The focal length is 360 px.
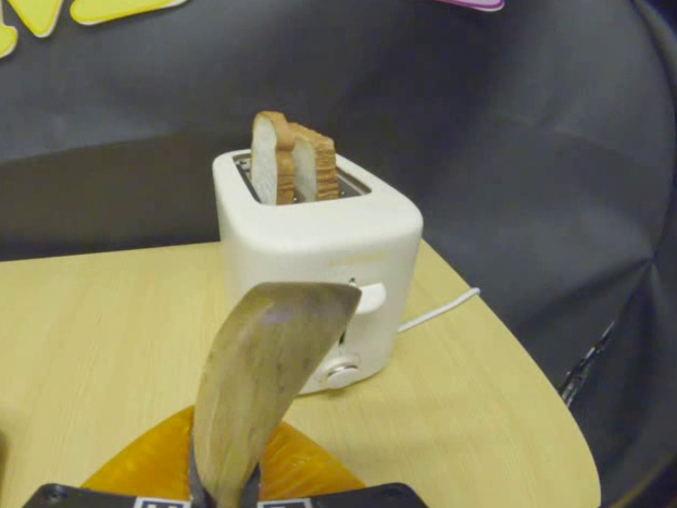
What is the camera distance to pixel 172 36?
280 mm

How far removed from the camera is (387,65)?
34.5 centimetres

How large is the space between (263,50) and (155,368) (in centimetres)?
36.6

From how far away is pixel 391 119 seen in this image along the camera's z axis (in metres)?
0.40

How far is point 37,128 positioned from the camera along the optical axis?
0.29 m

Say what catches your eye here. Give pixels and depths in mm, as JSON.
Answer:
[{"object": "wooden spoon", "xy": [259, 364], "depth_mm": 75}, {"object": "toaster", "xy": [320, 256], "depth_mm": 188}]

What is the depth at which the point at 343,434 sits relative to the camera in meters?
0.23

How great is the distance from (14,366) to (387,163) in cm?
49.8

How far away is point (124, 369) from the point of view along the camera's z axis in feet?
0.84

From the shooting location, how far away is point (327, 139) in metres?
0.26

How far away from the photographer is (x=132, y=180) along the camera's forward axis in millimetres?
373

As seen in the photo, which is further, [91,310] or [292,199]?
[91,310]

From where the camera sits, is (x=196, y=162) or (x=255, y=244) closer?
(x=255, y=244)

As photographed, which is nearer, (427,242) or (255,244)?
(255,244)

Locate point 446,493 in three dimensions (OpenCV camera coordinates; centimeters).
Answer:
(9.7, 18.1, 19.2)

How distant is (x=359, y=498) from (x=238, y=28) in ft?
1.32

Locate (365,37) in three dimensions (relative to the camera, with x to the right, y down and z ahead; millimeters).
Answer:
(52, -254, 317)

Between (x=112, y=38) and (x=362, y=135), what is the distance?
309 mm
